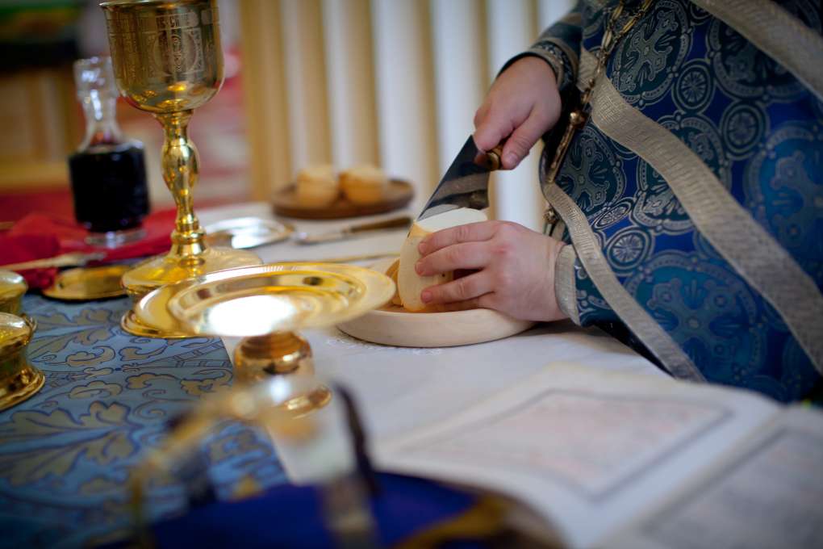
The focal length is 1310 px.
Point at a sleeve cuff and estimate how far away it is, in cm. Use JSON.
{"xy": [566, 283], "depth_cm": 120.0}
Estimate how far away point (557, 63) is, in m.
1.409
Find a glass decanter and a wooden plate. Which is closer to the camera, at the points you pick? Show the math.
Glass decanter: at (106, 162), depth ≈ 162.5 cm
Wooden plate: at (431, 325), depth ≈ 121.1 cm
Depths: 121.1 < 162.5
Answer: wooden plate
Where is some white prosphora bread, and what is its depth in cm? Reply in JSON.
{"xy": [413, 255], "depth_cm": 125.0}
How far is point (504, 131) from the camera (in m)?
1.361
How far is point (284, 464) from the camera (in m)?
1.019
